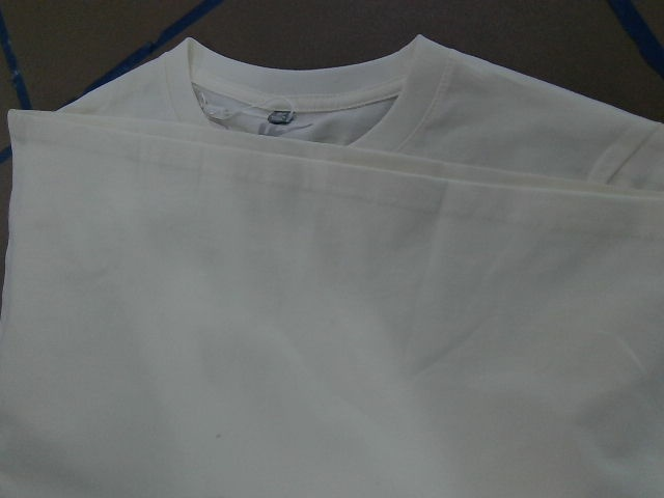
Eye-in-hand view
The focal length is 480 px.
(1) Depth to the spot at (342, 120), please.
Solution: 29.8cm or so.
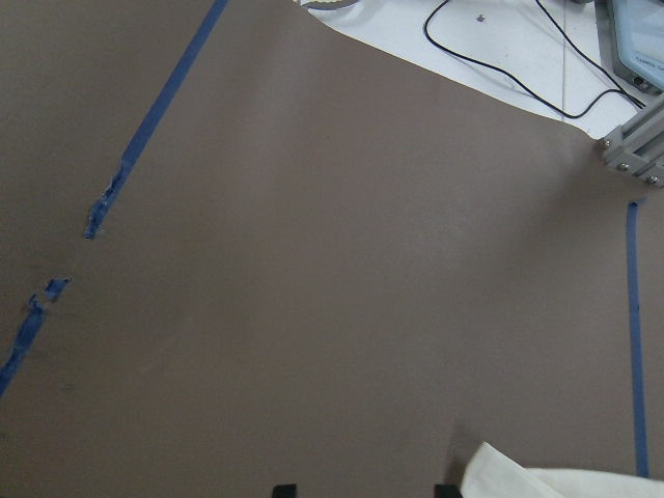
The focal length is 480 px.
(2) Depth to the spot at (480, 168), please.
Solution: 40.4cm or so.
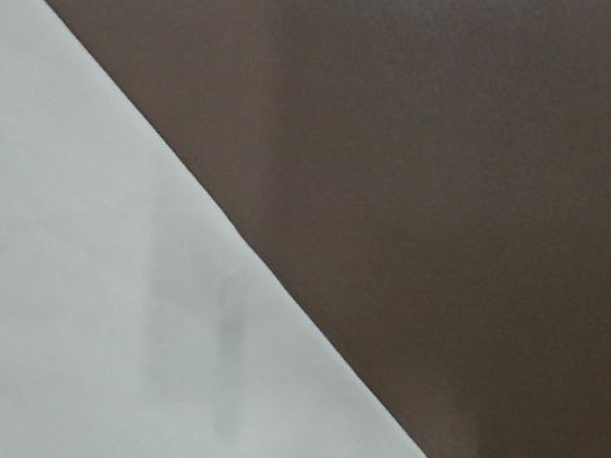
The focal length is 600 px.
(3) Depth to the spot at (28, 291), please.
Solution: 21.8cm or so.
